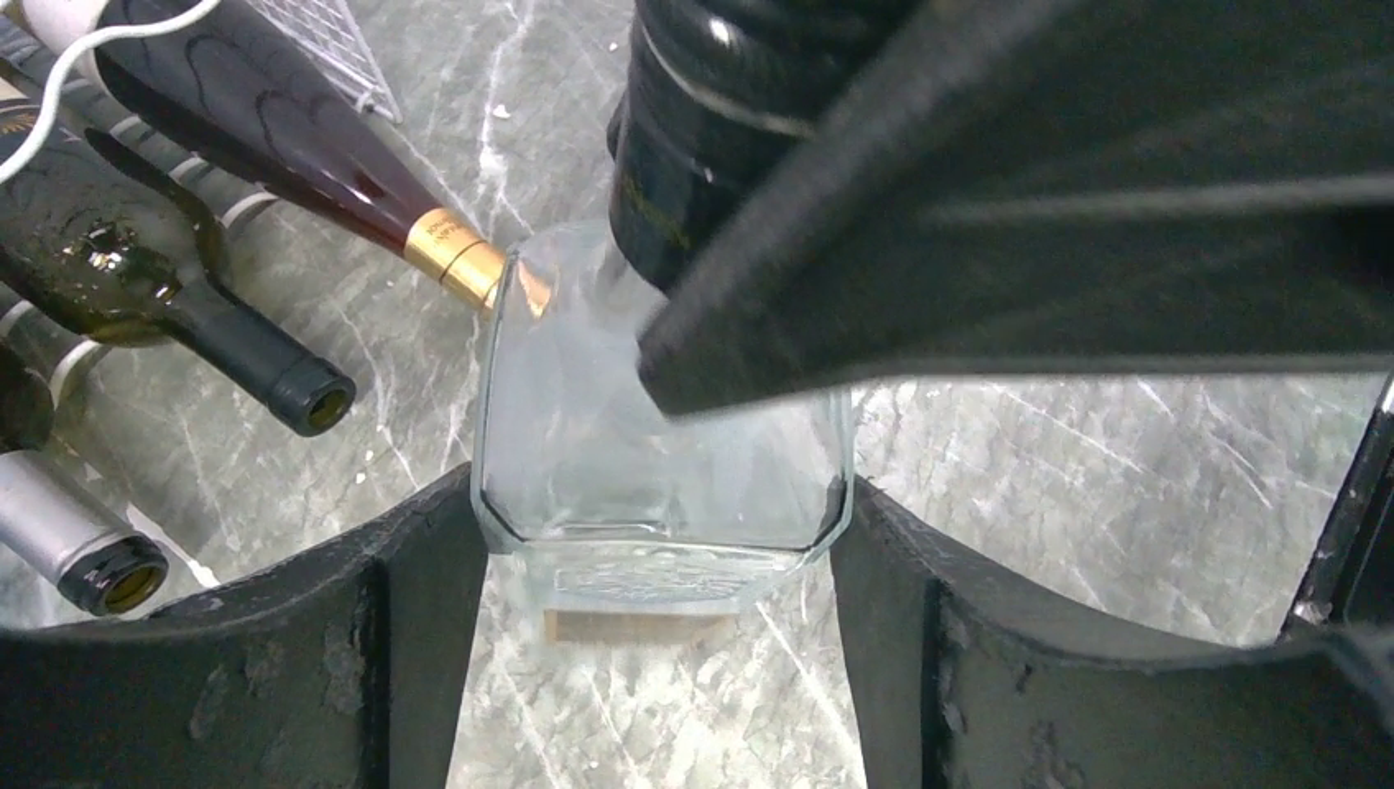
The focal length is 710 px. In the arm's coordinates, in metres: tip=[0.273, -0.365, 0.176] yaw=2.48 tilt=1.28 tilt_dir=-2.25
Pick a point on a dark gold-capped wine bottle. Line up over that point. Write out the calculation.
Dark gold-capped wine bottle: at (219, 81)
Spot straight below the gripper: (666, 482)
Offset right in the image ≈ -0.202 m
Offset up in the image ≈ 0.205 m
Image right, in the arm's axes = (cos(yaw), sin(yaw)) = (cos(2.48), sin(2.48)) = (-0.789, 0.614)
Image up, in the arm's axes = (-sin(yaw), cos(yaw)) = (-0.614, -0.789)
Move = offset right × image right + offset up × image up = -0.202 × (-0.789, 0.614) + 0.205 × (-0.614, -0.789) = (0.034, -0.286) m
Goal = tip + move = (0.273, -0.365) + (0.034, -0.286) = (0.307, -0.651) m
Distance to move = √(0.034² + (-0.286)²) = 0.288 m
Already lined up (within 0.02 m)? 0.288 ≥ 0.02, so no
